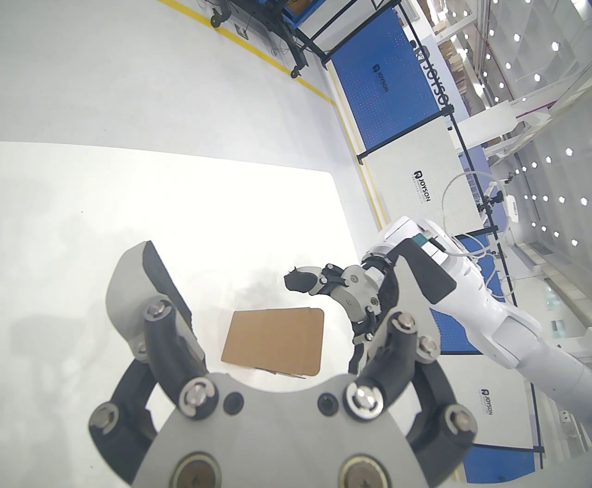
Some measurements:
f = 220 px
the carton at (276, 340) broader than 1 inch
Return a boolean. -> true
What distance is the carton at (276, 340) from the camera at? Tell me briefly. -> The carton at (276, 340) is at a depth of 0.279 metres.
